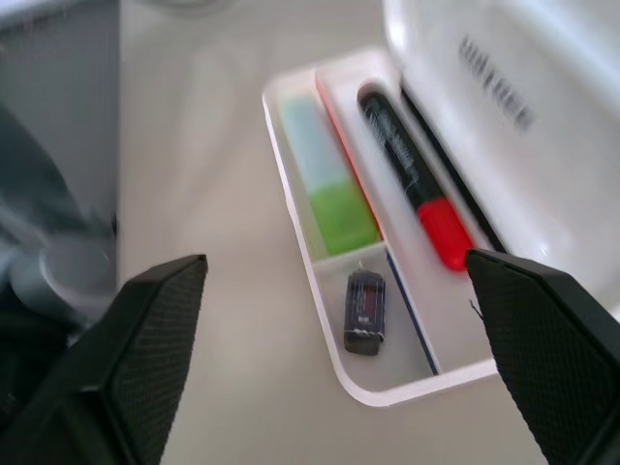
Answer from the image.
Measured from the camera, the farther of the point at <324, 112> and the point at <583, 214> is the point at <324, 112>.
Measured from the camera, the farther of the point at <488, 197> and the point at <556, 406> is the point at <488, 197>.
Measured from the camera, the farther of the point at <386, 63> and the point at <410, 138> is the point at <386, 63>.
